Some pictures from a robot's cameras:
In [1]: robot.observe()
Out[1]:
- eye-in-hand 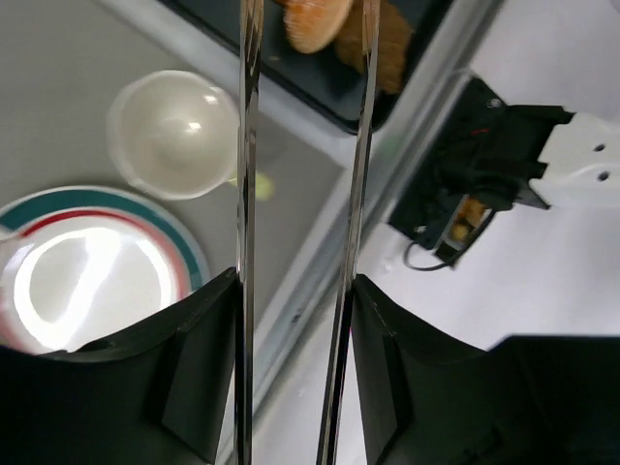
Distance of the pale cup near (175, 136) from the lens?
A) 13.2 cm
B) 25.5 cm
B
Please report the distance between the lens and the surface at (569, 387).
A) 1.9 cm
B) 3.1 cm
B
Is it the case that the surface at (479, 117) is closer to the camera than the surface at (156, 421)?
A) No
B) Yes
A
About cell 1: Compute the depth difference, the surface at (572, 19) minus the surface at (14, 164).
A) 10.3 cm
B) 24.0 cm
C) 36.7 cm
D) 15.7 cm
D
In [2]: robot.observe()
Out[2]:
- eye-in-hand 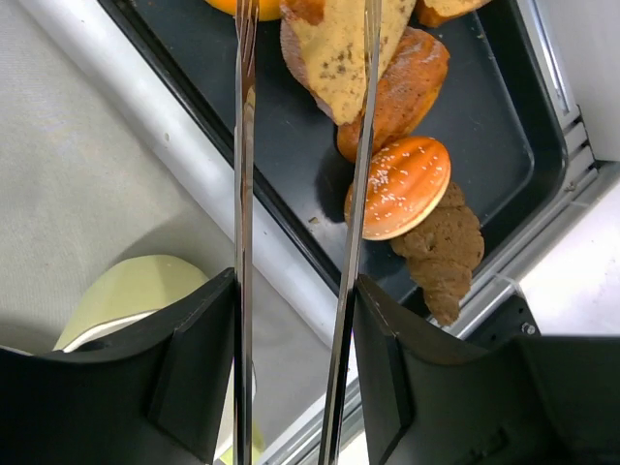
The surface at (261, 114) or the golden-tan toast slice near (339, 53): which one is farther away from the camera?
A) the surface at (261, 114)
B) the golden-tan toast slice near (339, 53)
A
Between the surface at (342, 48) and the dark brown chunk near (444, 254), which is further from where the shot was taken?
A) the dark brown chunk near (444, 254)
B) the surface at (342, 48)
A
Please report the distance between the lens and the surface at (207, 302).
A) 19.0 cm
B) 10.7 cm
B
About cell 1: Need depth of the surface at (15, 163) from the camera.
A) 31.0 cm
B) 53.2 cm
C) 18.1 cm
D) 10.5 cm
A
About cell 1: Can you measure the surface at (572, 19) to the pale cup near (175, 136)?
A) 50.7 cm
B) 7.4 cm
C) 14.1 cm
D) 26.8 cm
A
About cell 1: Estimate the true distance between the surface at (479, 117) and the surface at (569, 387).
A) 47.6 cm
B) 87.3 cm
A
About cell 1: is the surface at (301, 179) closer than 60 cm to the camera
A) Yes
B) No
A
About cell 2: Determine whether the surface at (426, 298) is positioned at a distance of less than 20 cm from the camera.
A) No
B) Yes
A
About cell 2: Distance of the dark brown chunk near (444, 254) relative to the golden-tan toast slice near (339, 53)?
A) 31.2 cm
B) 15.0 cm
B
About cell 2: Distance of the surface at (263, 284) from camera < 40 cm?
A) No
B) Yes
B
